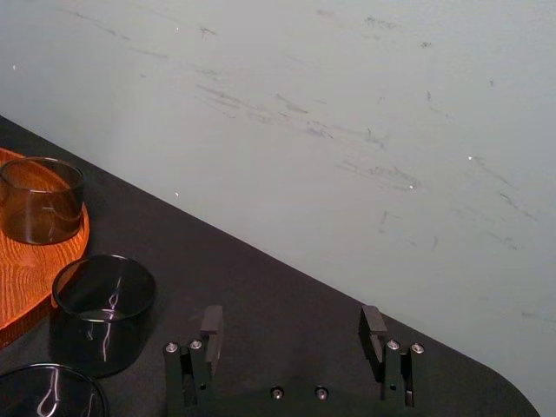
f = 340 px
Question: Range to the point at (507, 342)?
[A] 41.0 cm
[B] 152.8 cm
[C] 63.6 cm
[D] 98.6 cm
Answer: A

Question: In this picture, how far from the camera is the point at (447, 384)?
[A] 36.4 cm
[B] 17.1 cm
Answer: A

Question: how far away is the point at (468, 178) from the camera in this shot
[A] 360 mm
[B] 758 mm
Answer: A

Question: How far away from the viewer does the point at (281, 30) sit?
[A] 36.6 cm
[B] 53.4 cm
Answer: A

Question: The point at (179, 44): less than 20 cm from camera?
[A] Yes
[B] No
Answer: B

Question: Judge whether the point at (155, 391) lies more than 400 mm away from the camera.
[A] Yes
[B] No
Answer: B

